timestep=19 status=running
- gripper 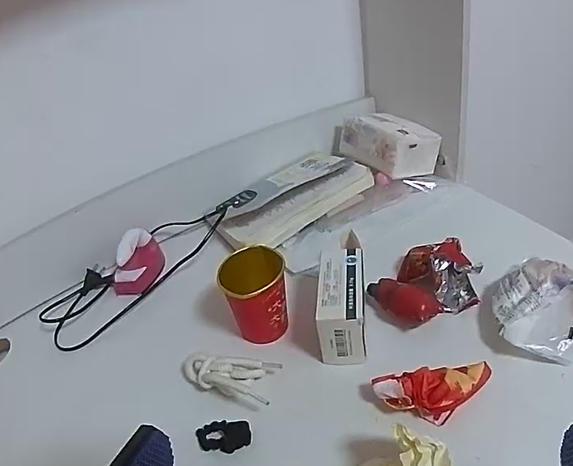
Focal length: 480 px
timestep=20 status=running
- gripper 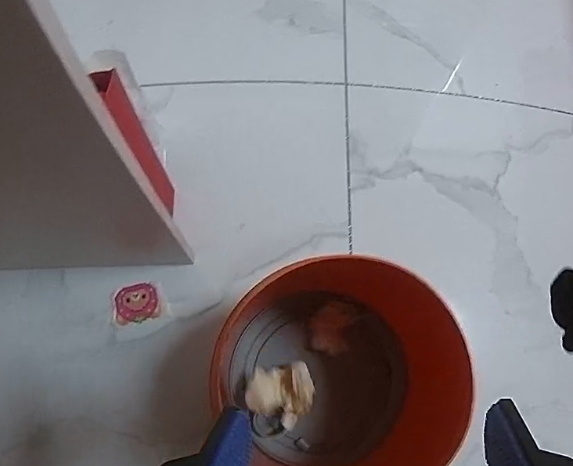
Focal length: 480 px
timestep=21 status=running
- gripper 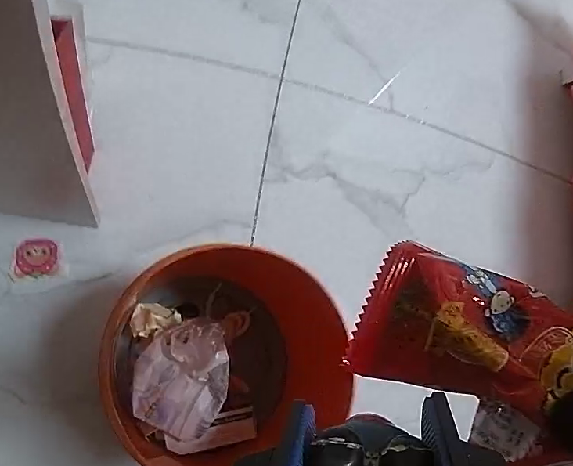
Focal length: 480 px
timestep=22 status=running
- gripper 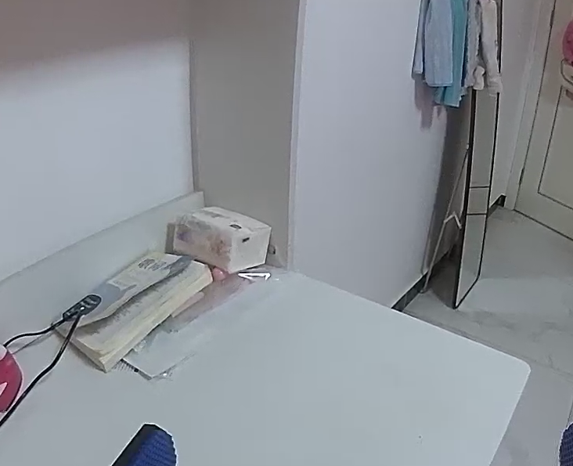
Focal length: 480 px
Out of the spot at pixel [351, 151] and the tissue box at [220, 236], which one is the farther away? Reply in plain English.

Between the tissue box at [220, 236] and the spot at pixel [351, 151], the one that lies farther from the camera is the spot at pixel [351, 151].

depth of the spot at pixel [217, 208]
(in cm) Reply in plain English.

The spot at pixel [217, 208] has a depth from the camera of 78.1 centimeters.

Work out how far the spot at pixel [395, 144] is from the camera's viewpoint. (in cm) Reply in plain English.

The camera sees the spot at pixel [395, 144] at a depth of 142.2 centimeters.

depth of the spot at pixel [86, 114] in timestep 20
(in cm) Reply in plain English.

From the lens, the spot at pixel [86, 114] in timestep 20 is about 26.5 centimeters away.

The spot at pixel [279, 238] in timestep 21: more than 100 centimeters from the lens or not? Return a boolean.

false

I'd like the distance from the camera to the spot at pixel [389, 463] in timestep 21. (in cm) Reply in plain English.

The camera sees the spot at pixel [389, 463] in timestep 21 at a depth of 9.1 centimeters.

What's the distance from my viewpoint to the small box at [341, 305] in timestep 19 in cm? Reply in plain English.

From where the picture was taken, the small box at [341, 305] in timestep 19 is about 41.8 centimeters away.

